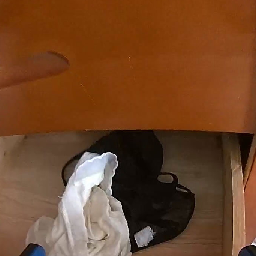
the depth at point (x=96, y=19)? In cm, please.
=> The depth is 13.9 centimeters.
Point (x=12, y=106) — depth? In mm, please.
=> It's about 210 millimeters away.
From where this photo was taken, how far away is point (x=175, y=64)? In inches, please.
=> It's roughly 5.8 inches from the lens.
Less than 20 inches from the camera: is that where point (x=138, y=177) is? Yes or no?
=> yes
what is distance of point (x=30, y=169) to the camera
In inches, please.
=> Somewhere near 13.3 inches.
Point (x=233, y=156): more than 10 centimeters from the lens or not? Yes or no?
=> yes
